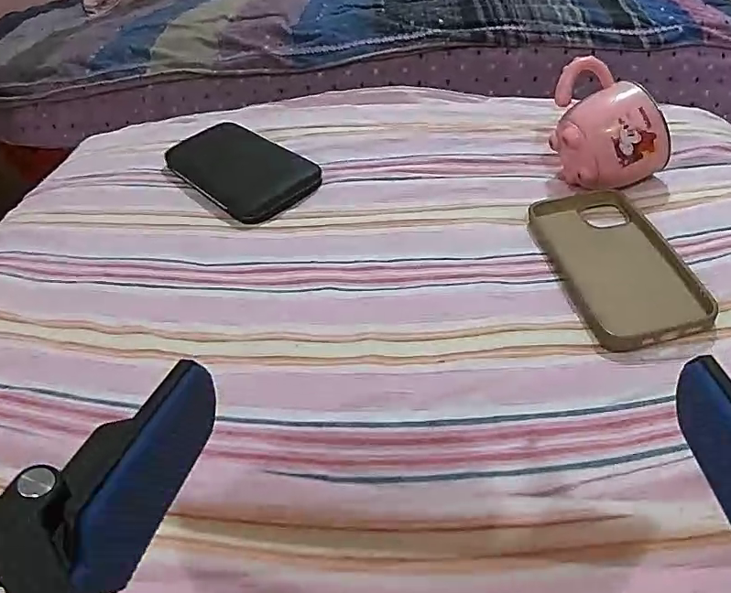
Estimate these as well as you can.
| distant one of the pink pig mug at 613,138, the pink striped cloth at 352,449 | the pink pig mug |
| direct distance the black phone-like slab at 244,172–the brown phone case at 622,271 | 30.6 centimeters |
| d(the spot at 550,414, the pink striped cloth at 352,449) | 9.3 centimeters |
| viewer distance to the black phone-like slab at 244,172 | 45.9 centimeters |
